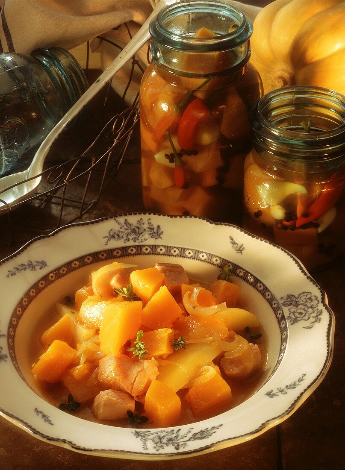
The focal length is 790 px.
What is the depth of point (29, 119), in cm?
73.5
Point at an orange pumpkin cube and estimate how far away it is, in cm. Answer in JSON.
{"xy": [119, 325], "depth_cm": 53.7}
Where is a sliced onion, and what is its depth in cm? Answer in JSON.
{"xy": [196, 307], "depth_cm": 56.9}
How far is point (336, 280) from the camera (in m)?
0.661
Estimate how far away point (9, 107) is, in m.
0.720
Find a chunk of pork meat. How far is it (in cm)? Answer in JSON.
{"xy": [127, 374], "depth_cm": 53.1}
